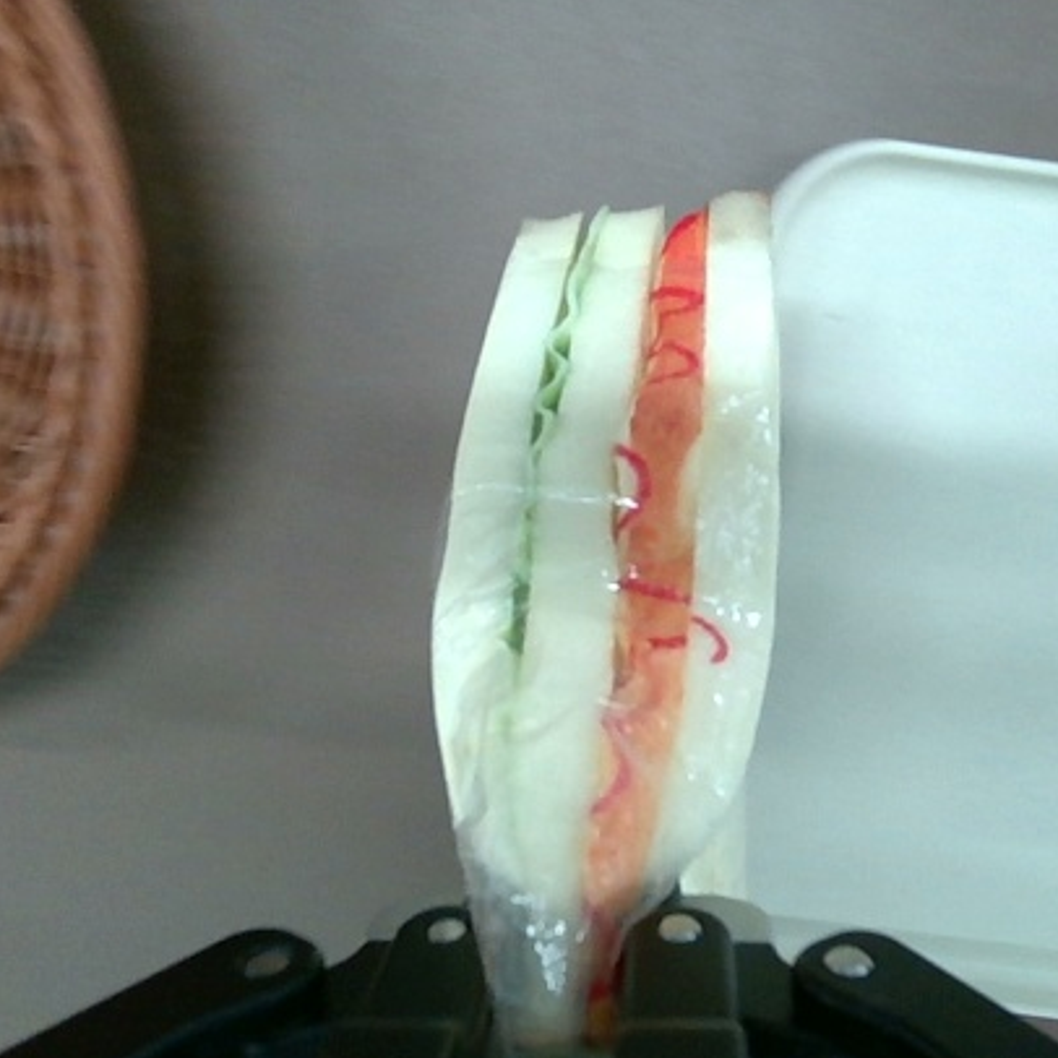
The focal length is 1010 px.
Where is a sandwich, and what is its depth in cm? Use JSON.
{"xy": [611, 644], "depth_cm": 13.6}
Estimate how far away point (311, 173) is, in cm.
28.4
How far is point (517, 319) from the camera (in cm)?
16.7
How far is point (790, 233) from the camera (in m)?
0.280
